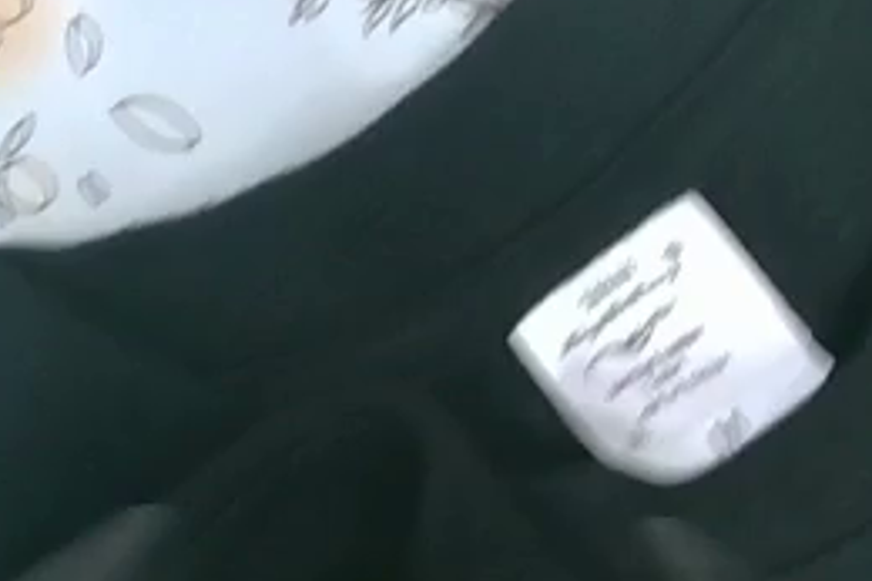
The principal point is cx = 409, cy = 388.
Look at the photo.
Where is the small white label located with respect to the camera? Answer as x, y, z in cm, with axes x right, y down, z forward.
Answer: (3.5, -0.4, 17.7)
